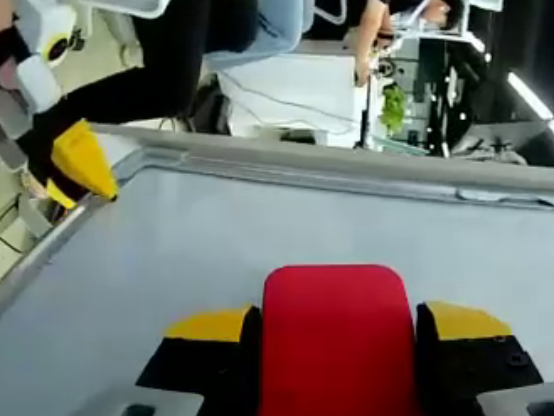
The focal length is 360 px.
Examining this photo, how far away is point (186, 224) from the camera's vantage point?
187mm

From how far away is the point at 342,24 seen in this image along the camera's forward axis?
1.85 metres

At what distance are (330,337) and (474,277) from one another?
0.260 feet

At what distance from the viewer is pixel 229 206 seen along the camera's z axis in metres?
0.20

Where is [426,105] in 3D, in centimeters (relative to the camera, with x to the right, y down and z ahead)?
(200.3, -135.1, 433.4)

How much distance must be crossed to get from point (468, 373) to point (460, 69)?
17.275 ft

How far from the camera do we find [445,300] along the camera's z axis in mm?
134

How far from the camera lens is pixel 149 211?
0.20 m

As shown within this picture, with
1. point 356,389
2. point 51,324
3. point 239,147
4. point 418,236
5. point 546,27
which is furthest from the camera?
point 546,27

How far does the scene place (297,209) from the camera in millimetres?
193

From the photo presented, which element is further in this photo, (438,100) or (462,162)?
(438,100)

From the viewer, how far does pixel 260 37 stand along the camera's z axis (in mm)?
1308

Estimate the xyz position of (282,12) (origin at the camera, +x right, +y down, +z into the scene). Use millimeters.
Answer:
(3, -740, 1217)

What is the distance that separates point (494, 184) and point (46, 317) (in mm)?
253

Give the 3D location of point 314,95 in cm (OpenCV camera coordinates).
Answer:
(18.3, -56.7, 172.6)

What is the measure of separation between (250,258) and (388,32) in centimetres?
198.4

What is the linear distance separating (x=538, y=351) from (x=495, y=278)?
43 millimetres

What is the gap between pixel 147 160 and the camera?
24.0 cm

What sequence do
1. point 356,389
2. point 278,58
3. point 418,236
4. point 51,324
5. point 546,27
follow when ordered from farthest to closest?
1. point 546,27
2. point 278,58
3. point 418,236
4. point 51,324
5. point 356,389

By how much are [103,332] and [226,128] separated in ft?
6.28

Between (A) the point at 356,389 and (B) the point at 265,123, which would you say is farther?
(B) the point at 265,123

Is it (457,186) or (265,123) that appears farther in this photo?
(265,123)

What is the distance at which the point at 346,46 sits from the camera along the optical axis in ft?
5.67
